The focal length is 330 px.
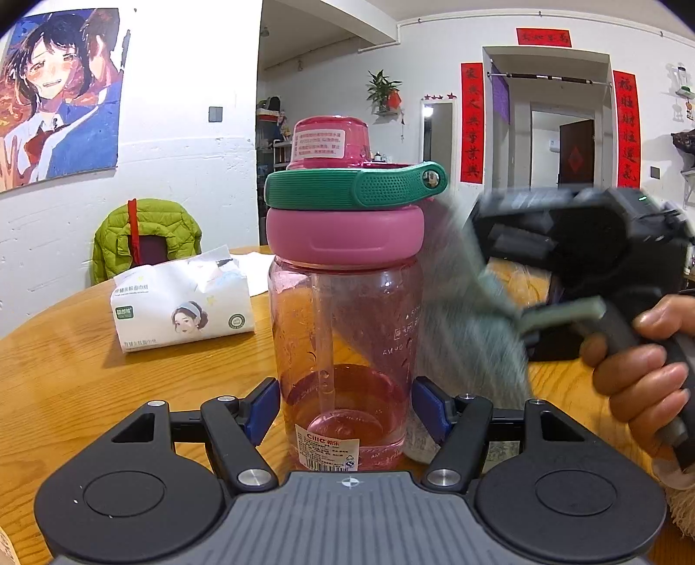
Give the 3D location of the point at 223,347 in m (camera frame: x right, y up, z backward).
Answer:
(-0.134, -0.044, -0.313)

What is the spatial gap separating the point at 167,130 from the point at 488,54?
2.577 m

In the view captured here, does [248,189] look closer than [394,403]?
No

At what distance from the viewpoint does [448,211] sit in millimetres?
120

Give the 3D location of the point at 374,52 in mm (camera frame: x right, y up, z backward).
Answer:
(217, 2469, -2439)

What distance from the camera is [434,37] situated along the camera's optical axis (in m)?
2.063

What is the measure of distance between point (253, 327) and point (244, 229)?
1580 millimetres

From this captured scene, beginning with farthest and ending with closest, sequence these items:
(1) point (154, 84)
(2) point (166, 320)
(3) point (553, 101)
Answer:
(3) point (553, 101) → (1) point (154, 84) → (2) point (166, 320)

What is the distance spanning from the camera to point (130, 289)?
275mm

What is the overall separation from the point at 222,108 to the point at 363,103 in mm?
1782

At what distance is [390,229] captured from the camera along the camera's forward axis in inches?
3.78

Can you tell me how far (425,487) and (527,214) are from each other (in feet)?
0.416

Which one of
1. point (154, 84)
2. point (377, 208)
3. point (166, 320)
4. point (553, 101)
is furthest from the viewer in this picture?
point (553, 101)

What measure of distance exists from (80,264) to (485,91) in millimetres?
2972

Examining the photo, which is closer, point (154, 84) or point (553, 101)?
point (154, 84)

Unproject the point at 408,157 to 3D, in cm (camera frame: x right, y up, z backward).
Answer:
(50.5, 133.2, -266.5)

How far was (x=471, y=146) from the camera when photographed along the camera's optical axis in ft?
7.560

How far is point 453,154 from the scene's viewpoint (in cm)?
241.9

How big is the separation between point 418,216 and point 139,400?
259 millimetres

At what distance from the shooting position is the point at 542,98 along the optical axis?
2.581m

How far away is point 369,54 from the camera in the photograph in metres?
2.474

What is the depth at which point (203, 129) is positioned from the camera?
1373 mm

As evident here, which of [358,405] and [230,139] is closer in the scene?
[358,405]
